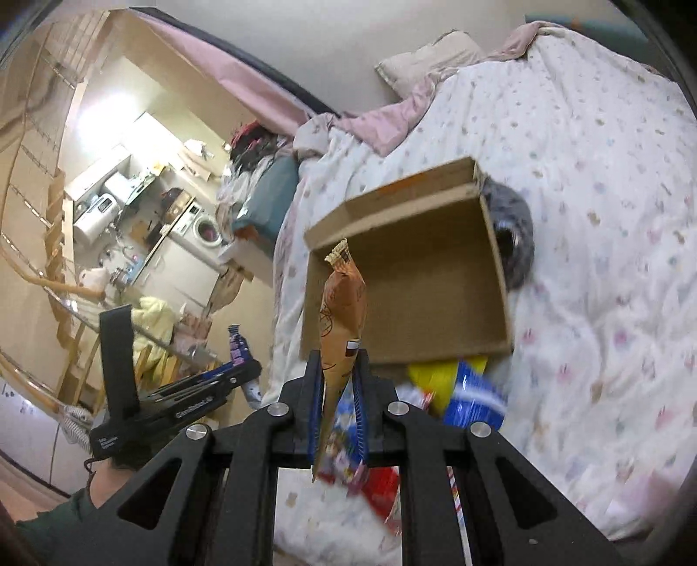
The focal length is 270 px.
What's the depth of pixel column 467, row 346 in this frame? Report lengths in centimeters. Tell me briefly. Pixel column 467, row 346 sits 31.8 centimeters from the camera.
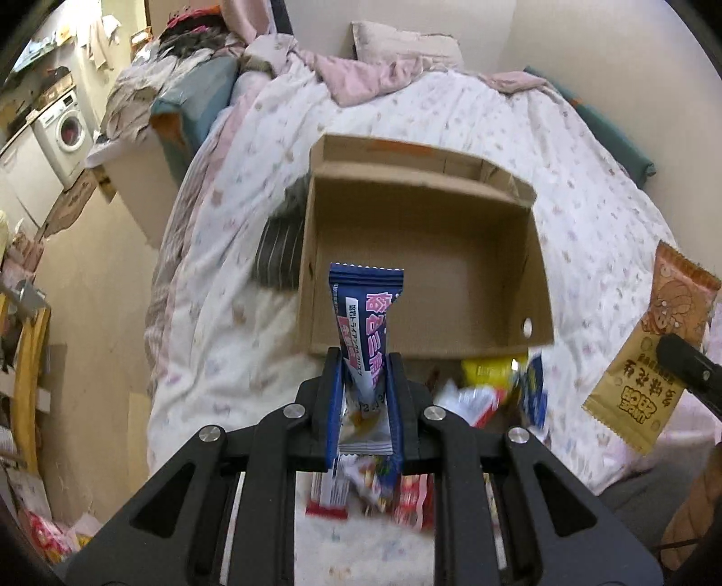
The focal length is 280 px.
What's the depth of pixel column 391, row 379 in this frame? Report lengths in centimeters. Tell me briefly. Pixel column 391, row 379 sits 9.8 centimeters from the camera.
